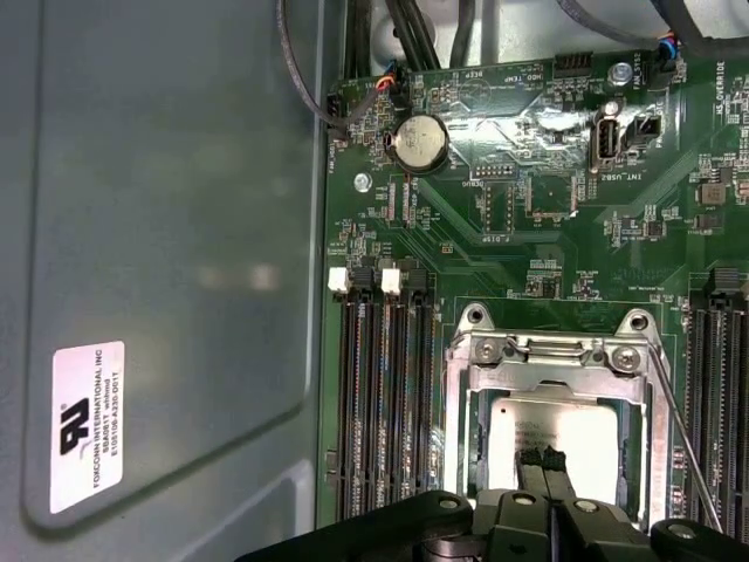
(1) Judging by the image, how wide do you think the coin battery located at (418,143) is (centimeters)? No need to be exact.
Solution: 2 centimeters
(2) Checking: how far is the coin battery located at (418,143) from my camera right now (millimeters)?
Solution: 172 millimeters
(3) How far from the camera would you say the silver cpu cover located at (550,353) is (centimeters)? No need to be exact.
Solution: 16 centimeters
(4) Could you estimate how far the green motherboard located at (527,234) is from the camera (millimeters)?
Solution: 165 millimeters
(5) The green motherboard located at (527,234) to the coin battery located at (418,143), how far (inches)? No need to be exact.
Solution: 2 inches
